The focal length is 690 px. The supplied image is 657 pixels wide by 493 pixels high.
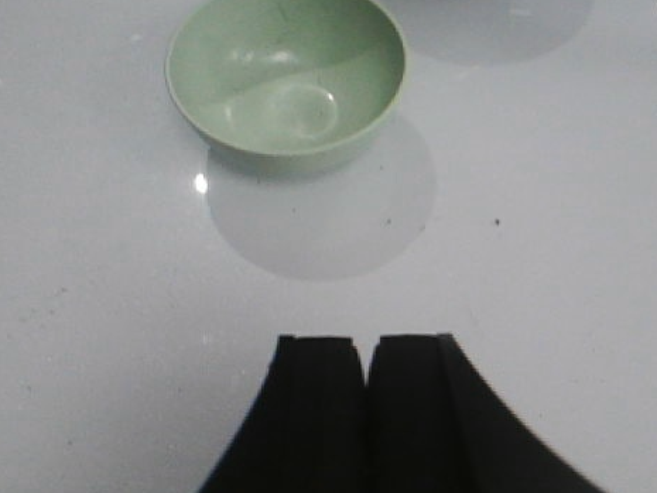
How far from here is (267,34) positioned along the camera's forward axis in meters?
0.444

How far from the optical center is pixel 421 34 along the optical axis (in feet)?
1.542

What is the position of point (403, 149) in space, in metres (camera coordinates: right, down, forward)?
(0.046, -0.060, 0.424)

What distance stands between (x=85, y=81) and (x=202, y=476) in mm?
260

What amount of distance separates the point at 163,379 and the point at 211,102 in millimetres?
177

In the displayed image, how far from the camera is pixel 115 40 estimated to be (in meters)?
0.467

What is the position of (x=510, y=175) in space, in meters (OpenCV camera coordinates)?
(0.110, -0.042, 0.413)

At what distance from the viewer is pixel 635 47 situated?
46.0cm

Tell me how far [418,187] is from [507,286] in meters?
0.078

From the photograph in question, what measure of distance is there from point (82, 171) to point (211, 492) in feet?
1.208

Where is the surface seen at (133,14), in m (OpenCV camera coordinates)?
(-0.134, -0.160, 0.478)

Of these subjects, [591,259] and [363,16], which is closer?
[591,259]

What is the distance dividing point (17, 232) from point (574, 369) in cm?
31.0

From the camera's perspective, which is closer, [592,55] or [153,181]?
[153,181]

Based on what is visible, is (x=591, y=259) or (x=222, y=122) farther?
(x=222, y=122)

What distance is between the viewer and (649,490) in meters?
0.330

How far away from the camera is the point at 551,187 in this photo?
409mm

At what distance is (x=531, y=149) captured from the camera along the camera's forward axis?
42.2cm

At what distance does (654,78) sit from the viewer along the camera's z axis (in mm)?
447

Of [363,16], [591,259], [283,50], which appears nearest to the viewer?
[591,259]

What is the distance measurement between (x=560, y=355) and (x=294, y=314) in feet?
0.458

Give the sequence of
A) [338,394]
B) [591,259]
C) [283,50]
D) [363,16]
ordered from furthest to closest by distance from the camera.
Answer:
[283,50]
[363,16]
[591,259]
[338,394]

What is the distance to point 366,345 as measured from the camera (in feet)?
1.197
